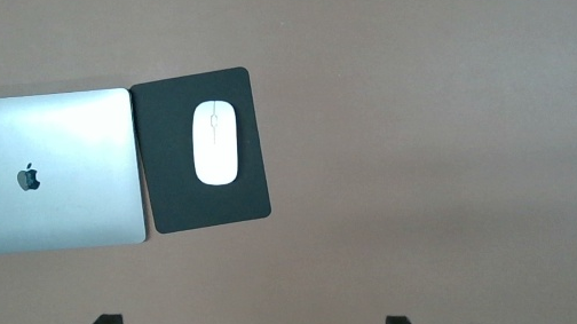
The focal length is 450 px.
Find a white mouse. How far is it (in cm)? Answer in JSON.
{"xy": [213, 125], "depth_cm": 58.8}
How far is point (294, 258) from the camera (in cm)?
62.8
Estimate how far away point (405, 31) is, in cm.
59.6
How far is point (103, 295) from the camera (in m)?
0.630
